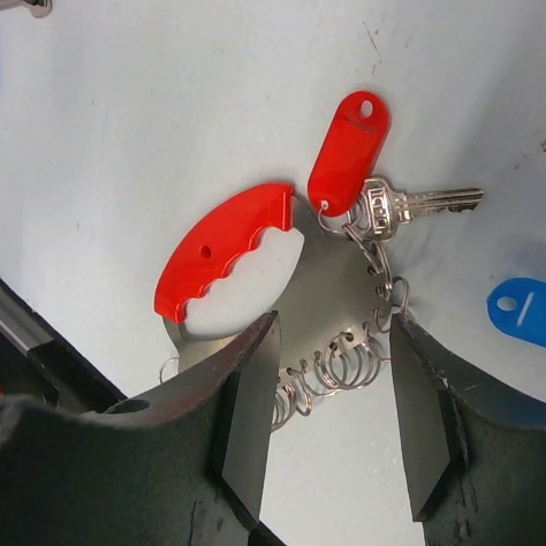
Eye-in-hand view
Prompt: With the gripper at the image centre, which of its sides is less likely to bump the oblong red plastic tag at (359, 126), left or right?
Response: left

Prompt: To tow the oblong red plastic tag at (359, 126) toward the nearer side edge of the picture, do you pull it right?
Response: yes

